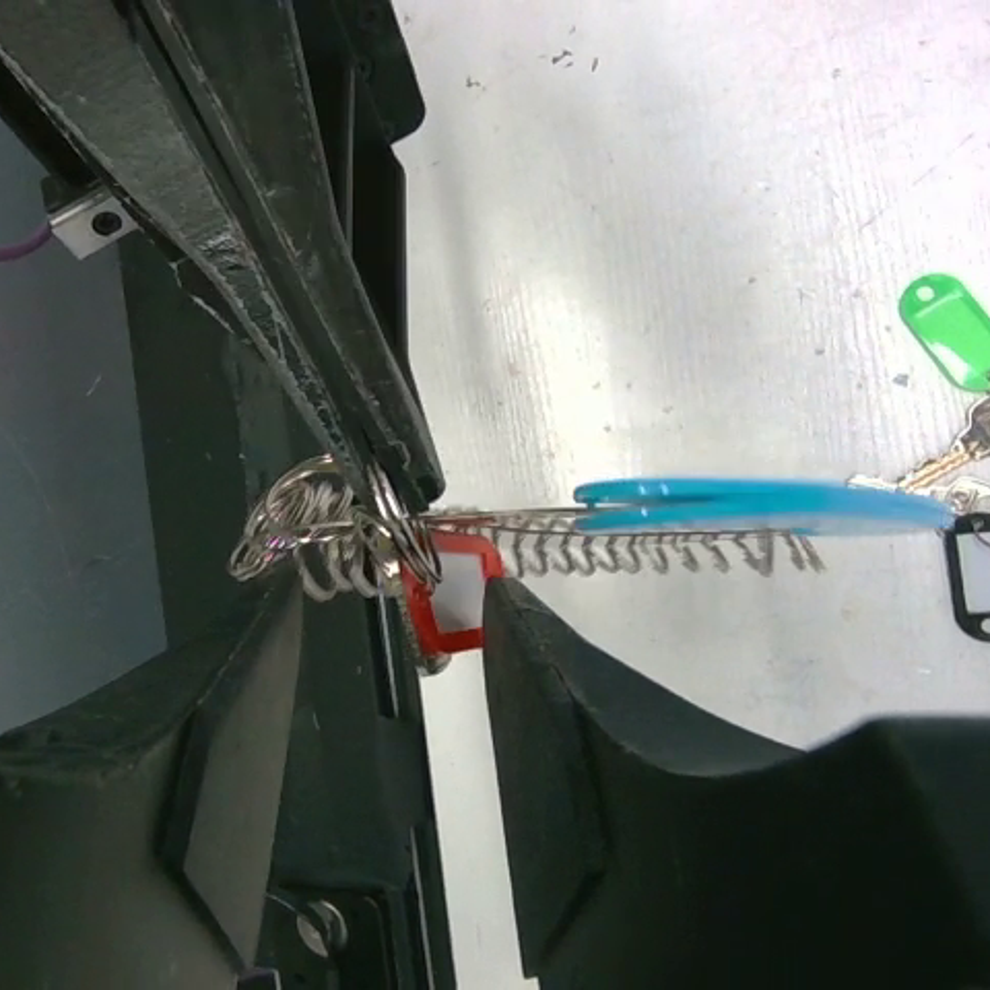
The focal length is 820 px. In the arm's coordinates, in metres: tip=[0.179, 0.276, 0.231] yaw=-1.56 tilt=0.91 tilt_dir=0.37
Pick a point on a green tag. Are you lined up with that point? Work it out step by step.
Green tag: pixel (968, 345)
Spot straight below the gripper: (617, 518)
Offset right in the image ≈ 0.130 m
Offset up in the image ≈ 0.069 m
Image right, in the arm's axes = (cos(yaw), sin(yaw)) = (cos(-1.56), sin(-1.56)) = (0.011, -1.000)
Image up, in the arm's axes = (-sin(yaw), cos(yaw)) = (1.000, 0.011)
Move = offset right × image right + offset up × image up = 0.130 × (0.011, -1.000) + 0.069 × (1.000, 0.011) = (0.070, -0.129) m
New position = tip + move = (0.179, 0.276) + (0.070, -0.129) = (0.249, 0.147) m
Length of the move = √(0.070² + (-0.129)²) = 0.147 m
Lined up (within 0.02 m)? 0.147 ≥ 0.02, so no
